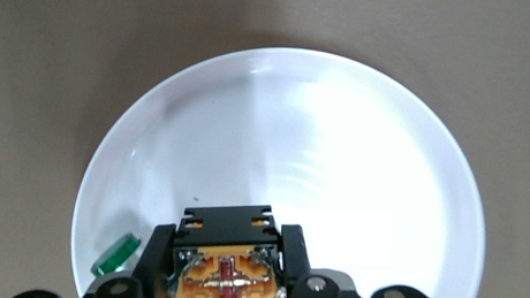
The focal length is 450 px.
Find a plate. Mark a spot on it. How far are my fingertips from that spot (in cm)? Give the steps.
Where the fingertips would meet: pixel (228, 248), depth ≈ 16.4 cm
Plate: pixel (307, 132), depth ≈ 20.5 cm
Forward = object depth - fingertip depth = 20.5 - 16.4 = 4.1 cm
Right of the fingertips ≈ 3.4 cm
Down from the fingertips ≈ -3.8 cm
Straight-line distance = √(forward² + right² + down²) = √(4.1² + 3.4² + (-3.8)²) = 6.5 cm
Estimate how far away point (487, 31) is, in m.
0.206
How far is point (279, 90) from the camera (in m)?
0.201
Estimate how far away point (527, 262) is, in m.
0.222
